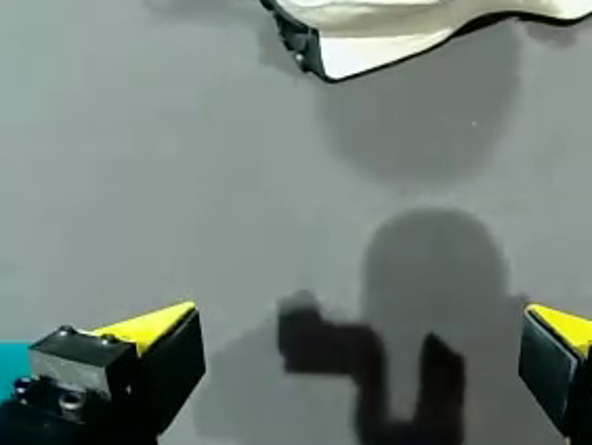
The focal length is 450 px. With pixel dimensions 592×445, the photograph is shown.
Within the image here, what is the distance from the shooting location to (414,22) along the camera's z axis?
8.39 inches

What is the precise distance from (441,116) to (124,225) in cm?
19.5

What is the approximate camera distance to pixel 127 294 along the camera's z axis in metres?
0.25

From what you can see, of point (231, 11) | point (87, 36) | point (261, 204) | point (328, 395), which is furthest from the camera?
point (87, 36)

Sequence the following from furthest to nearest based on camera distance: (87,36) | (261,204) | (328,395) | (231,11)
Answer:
(87,36), (231,11), (261,204), (328,395)

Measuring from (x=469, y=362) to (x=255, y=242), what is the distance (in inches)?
5.02

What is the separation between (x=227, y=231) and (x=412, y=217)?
9.9cm

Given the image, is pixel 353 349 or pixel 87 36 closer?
pixel 353 349

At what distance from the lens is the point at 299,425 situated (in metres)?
0.22

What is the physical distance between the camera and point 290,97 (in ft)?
0.81

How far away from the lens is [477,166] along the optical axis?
220 millimetres

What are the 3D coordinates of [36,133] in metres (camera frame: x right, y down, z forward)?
(-0.193, -0.055, 0.282)

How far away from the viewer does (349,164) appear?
23.4 centimetres

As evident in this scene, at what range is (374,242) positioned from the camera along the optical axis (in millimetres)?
225

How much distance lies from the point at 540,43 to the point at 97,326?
320 millimetres

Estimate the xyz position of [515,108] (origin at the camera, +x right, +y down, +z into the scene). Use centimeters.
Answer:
(12.1, -6.2, 22.0)

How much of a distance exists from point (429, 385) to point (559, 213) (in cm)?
11.5

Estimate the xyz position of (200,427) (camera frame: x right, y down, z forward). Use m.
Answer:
(-0.058, 0.116, 0.230)

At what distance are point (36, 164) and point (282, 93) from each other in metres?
0.18

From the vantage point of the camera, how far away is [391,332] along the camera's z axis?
8.56 inches

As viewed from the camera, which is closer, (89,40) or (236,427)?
(236,427)

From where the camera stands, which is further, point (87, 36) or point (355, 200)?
point (87, 36)

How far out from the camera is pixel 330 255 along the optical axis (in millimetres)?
229
